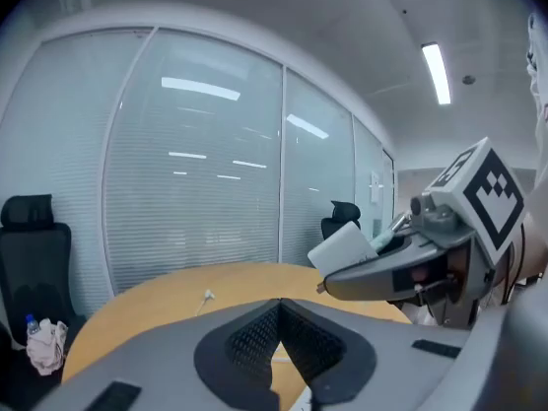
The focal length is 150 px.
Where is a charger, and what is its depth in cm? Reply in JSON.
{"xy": [348, 246], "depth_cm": 12.7}
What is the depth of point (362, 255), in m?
0.12
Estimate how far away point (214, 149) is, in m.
0.77
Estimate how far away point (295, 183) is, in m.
1.11
